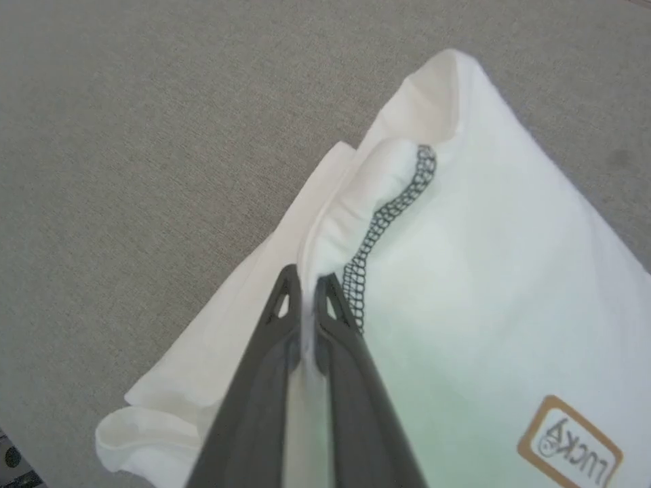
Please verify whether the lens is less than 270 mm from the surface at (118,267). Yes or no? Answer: Yes
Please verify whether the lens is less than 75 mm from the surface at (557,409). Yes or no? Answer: No
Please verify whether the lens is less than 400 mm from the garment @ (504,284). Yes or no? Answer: Yes
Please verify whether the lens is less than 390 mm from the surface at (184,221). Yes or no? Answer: Yes
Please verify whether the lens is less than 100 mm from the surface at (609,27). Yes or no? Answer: No
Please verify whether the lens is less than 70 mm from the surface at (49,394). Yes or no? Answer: No
